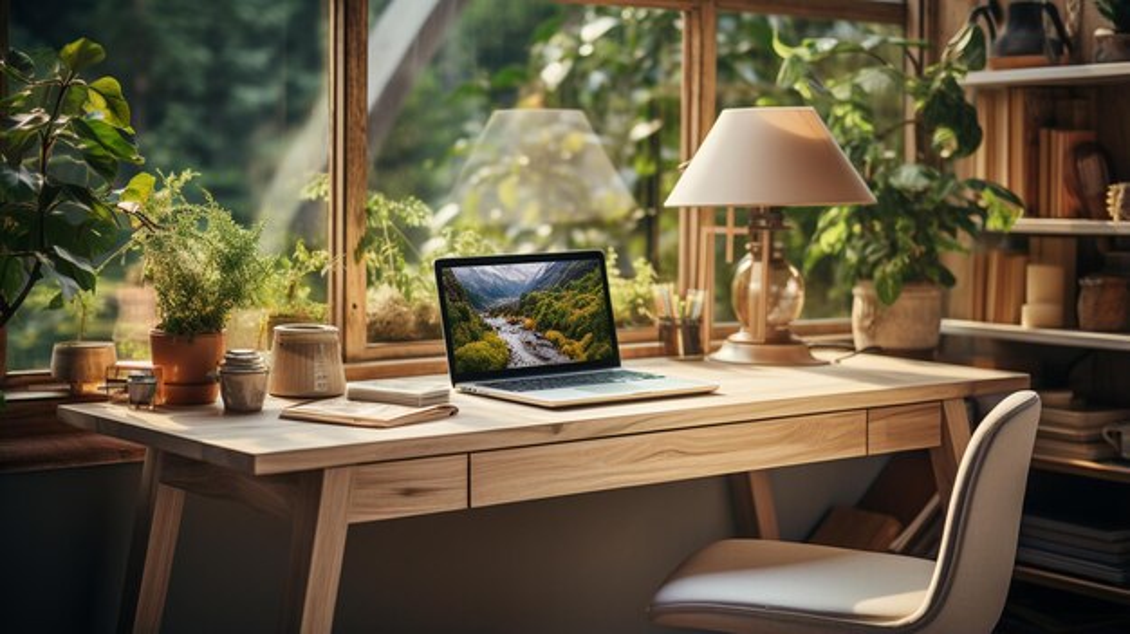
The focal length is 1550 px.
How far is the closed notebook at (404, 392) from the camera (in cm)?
280.9
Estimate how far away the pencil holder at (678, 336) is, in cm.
363.5
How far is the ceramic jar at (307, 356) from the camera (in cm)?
293.2
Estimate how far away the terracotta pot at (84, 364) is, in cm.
297.5
